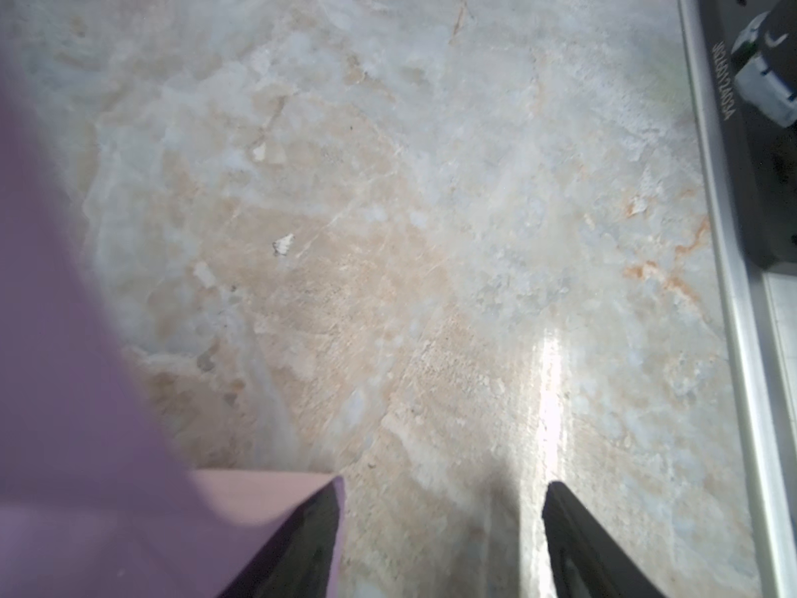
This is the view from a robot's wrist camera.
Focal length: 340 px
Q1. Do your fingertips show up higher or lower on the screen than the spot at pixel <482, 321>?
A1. Lower.

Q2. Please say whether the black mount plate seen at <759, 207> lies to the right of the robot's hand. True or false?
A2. True.

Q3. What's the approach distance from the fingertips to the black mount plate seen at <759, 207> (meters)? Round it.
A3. 0.09

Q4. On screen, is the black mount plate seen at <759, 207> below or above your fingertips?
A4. Above.

